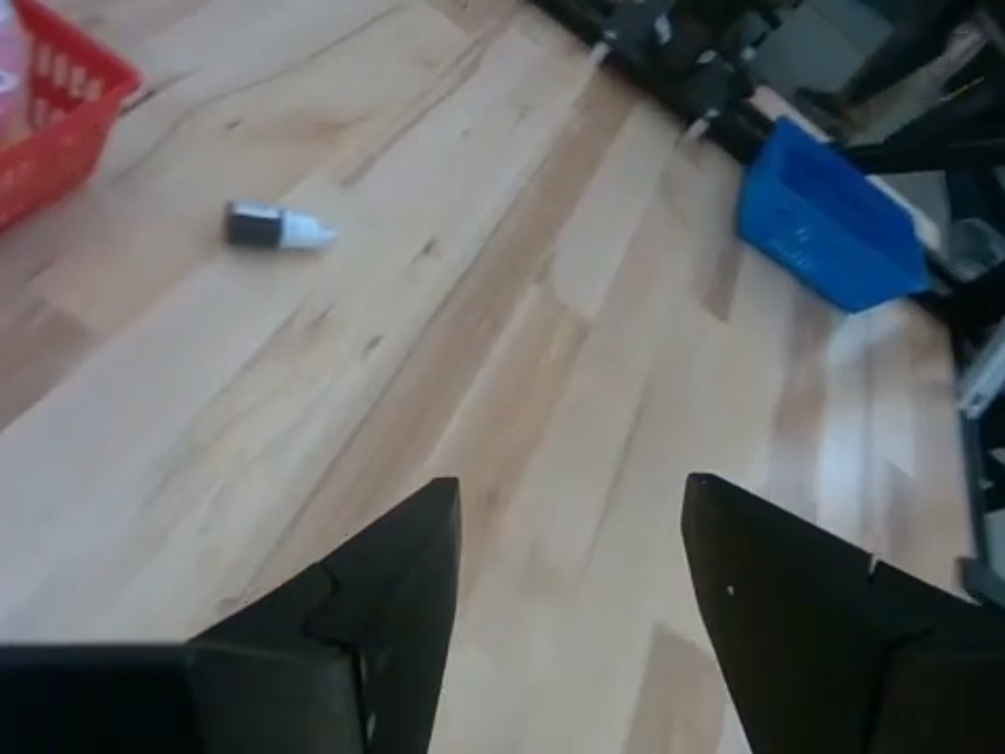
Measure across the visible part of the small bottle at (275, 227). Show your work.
Actual span ~ 5.0 cm
Opposite edges: (227, 222), (335, 234)
Span in pixels = sqrt((335 - 227)**2 + (234 - 222)**2) = 109 px
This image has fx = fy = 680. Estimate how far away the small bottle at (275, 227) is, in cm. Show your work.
Distance = focal length * actual span / span in pixels = 680 * 5.0 / 109 = 31.2 cm
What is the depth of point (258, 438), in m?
0.274
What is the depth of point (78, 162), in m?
0.276
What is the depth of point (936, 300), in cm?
64.4
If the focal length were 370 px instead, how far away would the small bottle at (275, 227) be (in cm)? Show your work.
Distance = focal length * actual span / span in pixels = 370 * 5.0 / 109 = 17.0 cm
